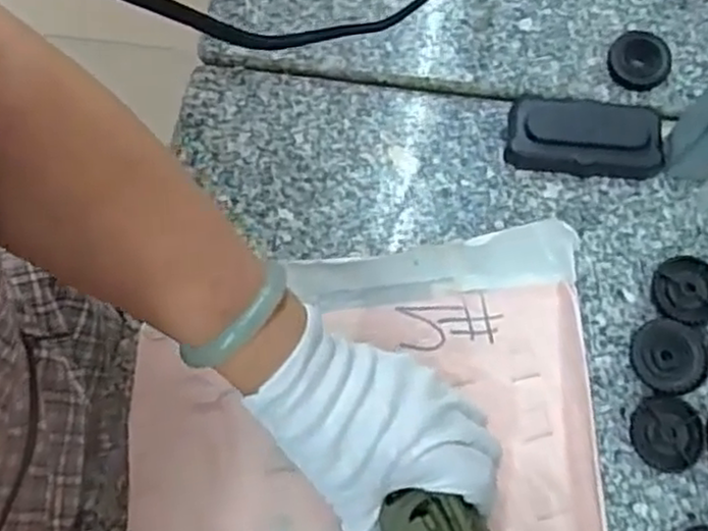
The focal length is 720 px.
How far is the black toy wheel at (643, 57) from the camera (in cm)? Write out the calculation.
Edges: (606, 61), (671, 61)
Physical size ≈ 4.7 cm
Size in pixels = 671 - 606 = 65 px
Depth = focal length × physical size / size in pixels = 720 × 4.7 / 65 = 52.1 cm
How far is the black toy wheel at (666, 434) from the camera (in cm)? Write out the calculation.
Edges: (666, 395), (666, 472)
Physical size ≈ 4.8 cm
Size in pixels = 472 - 395 = 77 px
Depth = focal length × physical size / size in pixels = 720 × 4.8 / 77 = 44.9 cm
